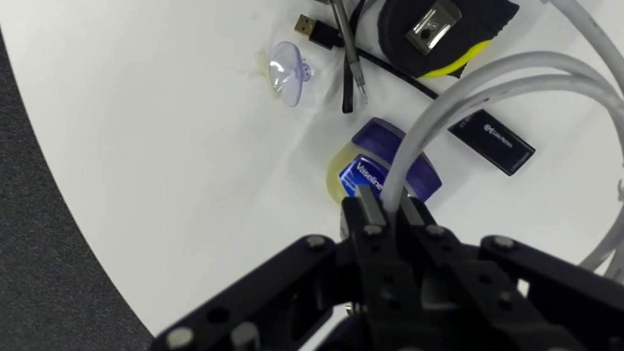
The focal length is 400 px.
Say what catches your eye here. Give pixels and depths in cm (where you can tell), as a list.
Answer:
- pen (337, 13): 27.3 cm
- Vaseline jar (346, 155): 29.4 cm
- table (168, 147): 33.0 cm
- black USB cable (325, 34)
- black adapter (491, 141): 29.9 cm
- coiled light grey cable (404, 159)

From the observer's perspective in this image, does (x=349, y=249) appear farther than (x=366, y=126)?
No

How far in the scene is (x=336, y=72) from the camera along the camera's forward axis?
30.0 centimetres

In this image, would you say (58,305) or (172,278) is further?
(58,305)

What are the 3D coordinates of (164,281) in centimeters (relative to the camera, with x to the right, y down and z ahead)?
(-14.1, 10.1, 38.2)

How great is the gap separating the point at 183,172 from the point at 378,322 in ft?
0.94

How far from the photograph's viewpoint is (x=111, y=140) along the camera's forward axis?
0.33m

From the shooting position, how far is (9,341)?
1.43 meters

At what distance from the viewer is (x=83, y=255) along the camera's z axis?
1.27 m

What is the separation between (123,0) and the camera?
28.8cm

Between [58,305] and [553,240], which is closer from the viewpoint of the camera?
[553,240]

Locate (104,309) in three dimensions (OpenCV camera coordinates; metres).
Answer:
(-0.708, 0.458, 1.356)

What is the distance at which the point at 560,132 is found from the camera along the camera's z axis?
12.12 inches

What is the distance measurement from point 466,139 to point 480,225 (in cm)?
8.4

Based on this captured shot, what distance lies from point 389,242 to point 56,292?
1.55 metres

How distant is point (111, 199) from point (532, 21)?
363mm

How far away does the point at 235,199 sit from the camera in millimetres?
345

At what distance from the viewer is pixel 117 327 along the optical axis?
1.38 meters
